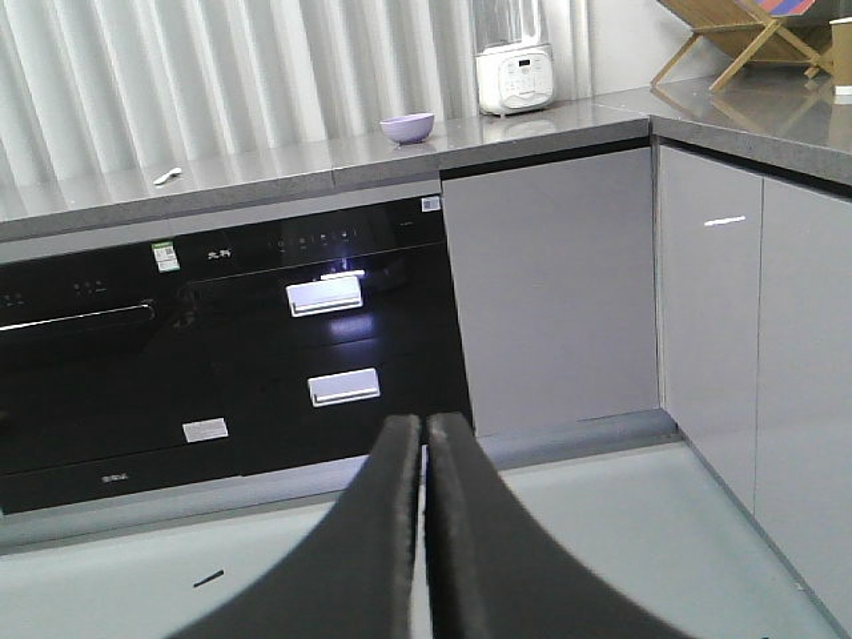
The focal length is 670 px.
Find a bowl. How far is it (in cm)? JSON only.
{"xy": [408, 128], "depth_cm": 156.4}
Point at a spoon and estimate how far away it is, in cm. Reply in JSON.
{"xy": [167, 175], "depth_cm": 166.5}
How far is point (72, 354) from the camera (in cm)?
152.5
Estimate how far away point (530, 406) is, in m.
1.669
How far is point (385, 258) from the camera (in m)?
1.503
